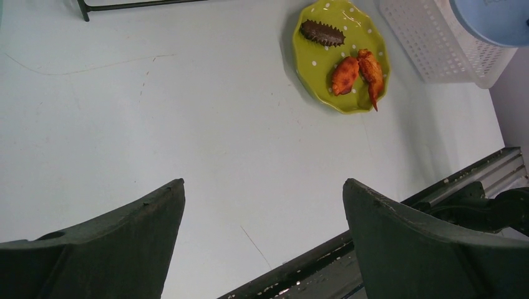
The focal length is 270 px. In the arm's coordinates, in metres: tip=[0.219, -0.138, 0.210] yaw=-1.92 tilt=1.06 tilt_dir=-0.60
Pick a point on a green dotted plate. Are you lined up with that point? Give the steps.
Green dotted plate: at (318, 58)
Going straight down, the gripper lands at: (198, 186)
Gap right in the image ~ 0.178 m
Gap up in the image ~ 0.200 m
Image right, in the arm's axes = (cos(yaw), sin(yaw)) = (cos(-1.92), sin(-1.92)) = (-0.342, -0.940)
Image up, in the arm's axes = (-sin(yaw), cos(yaw)) = (0.940, -0.342)
Move = gap right * image right + gap up * image up = 0.178 * (-0.342, -0.940) + 0.200 * (0.940, -0.342) = (0.127, -0.236) m
Target = tip + move = (0.219, -0.138) + (0.127, -0.236) = (0.346, -0.374) m
Distance to move = sqrt(0.127**2 + (-0.236)**2) = 0.268 m
Lined up (within 0.02 m)? 0.268 >= 0.02, so no
